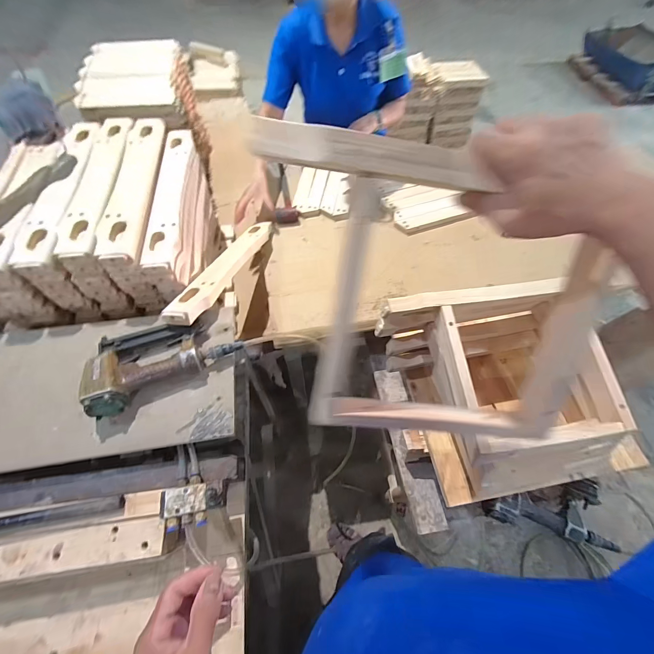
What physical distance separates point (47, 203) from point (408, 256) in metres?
0.873

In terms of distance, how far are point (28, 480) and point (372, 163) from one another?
736 mm

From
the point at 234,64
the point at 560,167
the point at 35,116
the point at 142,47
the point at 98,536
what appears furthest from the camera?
the point at 234,64

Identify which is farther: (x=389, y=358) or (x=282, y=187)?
(x=282, y=187)

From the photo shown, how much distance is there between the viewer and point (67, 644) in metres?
0.507

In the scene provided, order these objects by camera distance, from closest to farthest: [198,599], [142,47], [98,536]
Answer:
[198,599] → [98,536] → [142,47]

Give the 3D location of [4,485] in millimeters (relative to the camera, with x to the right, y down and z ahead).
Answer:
(-556, 273, 542)

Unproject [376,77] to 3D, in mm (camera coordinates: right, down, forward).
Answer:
(155, -779, 980)

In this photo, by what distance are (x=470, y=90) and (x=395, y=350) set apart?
6.262 ft

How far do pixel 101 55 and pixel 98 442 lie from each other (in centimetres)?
126.6

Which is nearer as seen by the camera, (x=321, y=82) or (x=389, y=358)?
(x=389, y=358)

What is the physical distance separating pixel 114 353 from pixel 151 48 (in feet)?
3.705

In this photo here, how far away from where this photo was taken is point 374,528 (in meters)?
1.266

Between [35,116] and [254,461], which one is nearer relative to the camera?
[35,116]

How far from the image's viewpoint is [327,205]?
1019 mm

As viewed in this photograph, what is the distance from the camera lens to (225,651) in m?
0.495

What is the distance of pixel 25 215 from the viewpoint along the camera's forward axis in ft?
2.052

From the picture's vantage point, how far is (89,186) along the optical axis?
2.209 ft

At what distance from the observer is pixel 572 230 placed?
0.867 ft

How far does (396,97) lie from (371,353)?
85.6cm

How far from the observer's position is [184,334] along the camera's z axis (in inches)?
24.28

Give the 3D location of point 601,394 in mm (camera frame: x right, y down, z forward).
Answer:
(511, 126, 585)

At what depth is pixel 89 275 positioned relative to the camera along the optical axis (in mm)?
636
